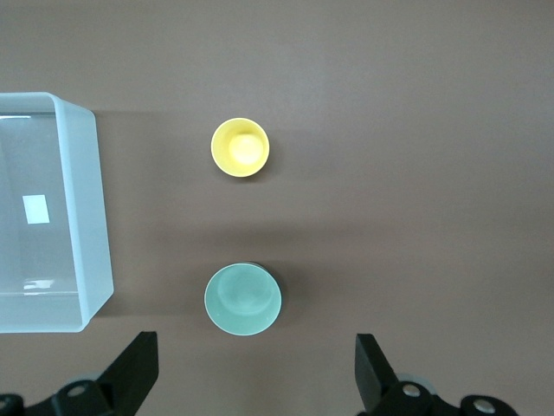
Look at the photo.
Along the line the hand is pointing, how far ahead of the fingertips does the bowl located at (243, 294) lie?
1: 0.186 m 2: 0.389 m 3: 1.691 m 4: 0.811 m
2
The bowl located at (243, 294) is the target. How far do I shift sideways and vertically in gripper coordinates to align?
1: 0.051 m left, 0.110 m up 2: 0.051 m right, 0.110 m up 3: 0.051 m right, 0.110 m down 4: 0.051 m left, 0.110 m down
4
